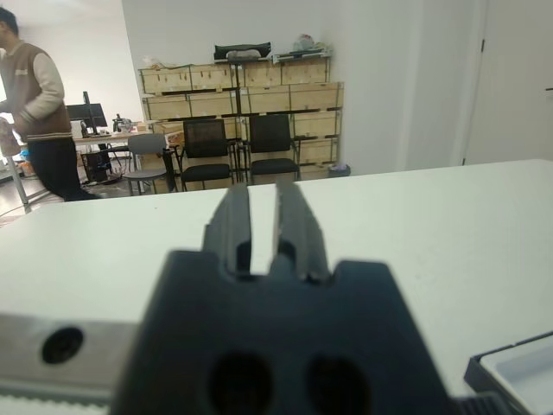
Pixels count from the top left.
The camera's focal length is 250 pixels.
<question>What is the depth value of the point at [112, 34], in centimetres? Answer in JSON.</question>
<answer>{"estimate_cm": 391.7}</answer>
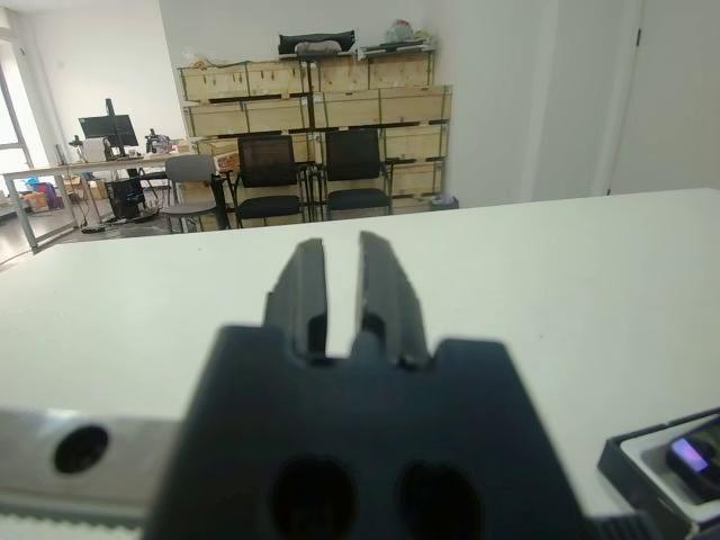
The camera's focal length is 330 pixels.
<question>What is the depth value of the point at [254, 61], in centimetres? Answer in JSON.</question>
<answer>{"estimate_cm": 284.5}</answer>
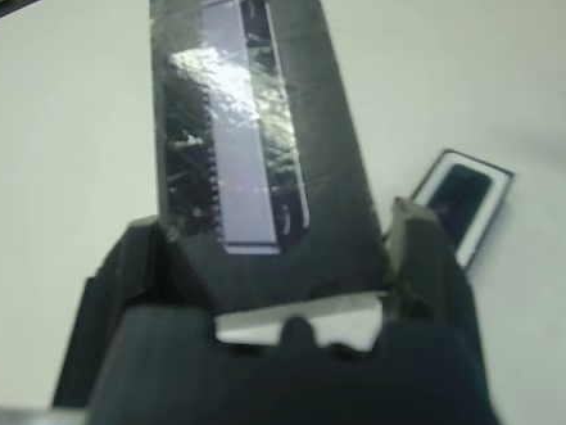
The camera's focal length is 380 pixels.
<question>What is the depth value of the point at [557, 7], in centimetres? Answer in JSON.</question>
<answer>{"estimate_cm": 47.2}</answer>
